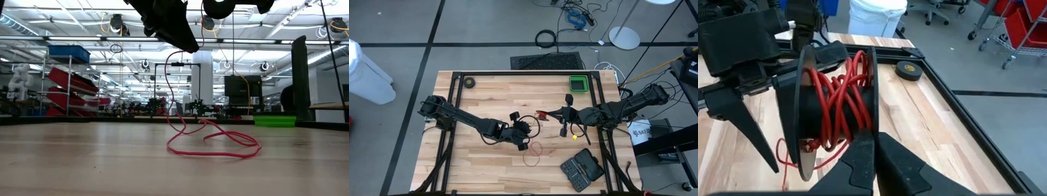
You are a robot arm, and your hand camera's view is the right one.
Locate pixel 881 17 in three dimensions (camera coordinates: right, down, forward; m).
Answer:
(0.063, -0.571, 1.734)

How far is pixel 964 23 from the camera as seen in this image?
3.917 meters

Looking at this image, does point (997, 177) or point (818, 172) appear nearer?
point (818, 172)

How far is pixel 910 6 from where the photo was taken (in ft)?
11.611

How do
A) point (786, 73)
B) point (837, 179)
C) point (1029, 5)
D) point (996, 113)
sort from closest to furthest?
point (837, 179) → point (786, 73) → point (996, 113) → point (1029, 5)

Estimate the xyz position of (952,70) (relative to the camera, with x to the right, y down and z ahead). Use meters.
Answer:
(0.825, -0.290, 2.583)

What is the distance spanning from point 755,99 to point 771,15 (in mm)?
368

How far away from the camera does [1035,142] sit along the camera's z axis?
6.424ft

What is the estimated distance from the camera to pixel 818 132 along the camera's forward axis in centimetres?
11.9

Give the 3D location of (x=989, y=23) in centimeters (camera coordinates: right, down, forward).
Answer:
(168.9, -108.0, 365.7)

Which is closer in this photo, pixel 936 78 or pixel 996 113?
pixel 936 78

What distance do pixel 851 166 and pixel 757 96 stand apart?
49.0cm

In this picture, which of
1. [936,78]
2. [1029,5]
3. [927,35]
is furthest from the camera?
[927,35]

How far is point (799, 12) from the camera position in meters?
0.558

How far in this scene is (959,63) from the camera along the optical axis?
273.4 centimetres

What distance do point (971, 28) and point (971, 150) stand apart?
3.700 metres

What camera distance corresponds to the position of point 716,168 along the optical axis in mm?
353

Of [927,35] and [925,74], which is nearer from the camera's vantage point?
[925,74]

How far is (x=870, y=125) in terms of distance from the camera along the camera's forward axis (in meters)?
0.113

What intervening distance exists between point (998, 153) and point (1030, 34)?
2.814 metres

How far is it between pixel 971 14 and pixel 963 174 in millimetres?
4414

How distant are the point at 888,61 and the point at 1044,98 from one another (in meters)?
2.482

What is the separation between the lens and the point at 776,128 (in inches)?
17.53
